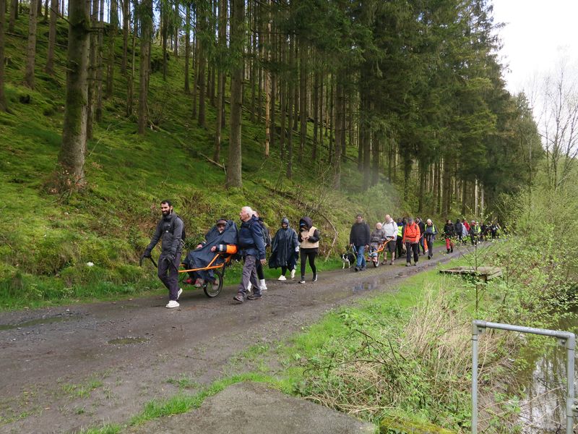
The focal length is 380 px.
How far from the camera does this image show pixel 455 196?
43031 mm

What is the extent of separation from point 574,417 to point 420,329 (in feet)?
8.34

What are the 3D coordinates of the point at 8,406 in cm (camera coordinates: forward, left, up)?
(356, 264, -178)

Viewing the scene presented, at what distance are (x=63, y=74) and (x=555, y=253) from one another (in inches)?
1036

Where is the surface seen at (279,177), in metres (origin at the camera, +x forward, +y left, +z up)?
(19.23, 0.50, 2.00)

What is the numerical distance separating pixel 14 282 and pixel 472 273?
1020 centimetres

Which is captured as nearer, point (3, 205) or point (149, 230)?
point (3, 205)

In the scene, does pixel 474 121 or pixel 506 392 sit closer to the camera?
pixel 506 392

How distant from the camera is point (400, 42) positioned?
2053cm

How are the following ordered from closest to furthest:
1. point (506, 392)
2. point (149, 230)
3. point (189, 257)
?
point (506, 392)
point (189, 257)
point (149, 230)

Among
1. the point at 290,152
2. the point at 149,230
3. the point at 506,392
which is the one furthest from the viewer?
the point at 290,152

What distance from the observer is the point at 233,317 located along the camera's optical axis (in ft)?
23.6

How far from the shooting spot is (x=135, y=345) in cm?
543

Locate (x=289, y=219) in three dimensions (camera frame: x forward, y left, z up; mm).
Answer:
(16484, -16, -110)

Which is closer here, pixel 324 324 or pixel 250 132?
pixel 324 324

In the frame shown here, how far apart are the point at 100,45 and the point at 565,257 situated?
18699mm

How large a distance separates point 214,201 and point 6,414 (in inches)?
444

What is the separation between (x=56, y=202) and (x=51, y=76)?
15258 mm

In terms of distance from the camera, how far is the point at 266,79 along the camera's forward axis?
22.7 meters

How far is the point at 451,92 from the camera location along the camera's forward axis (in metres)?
26.1

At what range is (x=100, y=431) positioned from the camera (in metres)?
3.13

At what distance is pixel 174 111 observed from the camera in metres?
25.5

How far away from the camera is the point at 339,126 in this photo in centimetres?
2256
